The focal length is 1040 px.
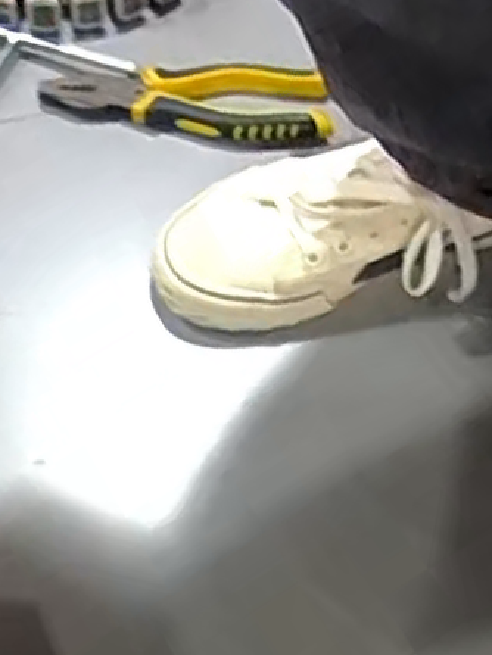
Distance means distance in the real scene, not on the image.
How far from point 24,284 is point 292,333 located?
0.157 meters

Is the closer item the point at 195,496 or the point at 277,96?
the point at 195,496

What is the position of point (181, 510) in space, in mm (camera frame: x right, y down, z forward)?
(-34, 94, 546)

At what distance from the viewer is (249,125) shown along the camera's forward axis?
2.108 feet

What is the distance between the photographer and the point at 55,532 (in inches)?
21.13

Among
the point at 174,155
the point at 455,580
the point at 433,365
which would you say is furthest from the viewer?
the point at 174,155

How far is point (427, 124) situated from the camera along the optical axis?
428 mm

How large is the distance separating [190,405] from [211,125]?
18.4cm

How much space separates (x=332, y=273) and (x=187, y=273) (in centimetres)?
7.9

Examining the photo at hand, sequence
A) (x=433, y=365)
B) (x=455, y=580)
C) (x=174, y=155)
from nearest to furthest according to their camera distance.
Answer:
(x=455, y=580) → (x=433, y=365) → (x=174, y=155)

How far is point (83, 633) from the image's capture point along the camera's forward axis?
512mm

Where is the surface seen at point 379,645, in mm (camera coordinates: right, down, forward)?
(63, 151, 518)

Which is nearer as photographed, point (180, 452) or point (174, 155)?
point (180, 452)

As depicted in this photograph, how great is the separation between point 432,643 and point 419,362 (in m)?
0.148

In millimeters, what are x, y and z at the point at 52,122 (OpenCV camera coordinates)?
(-124, -131, 651)

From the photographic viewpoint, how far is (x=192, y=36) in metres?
0.721

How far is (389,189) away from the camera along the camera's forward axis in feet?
1.794

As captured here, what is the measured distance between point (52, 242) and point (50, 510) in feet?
0.534

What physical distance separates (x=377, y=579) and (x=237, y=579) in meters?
0.069

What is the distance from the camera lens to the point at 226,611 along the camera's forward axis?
0.524 meters

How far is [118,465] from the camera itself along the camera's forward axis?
1.826 ft

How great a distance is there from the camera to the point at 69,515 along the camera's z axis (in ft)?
1.777

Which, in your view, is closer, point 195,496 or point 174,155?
point 195,496
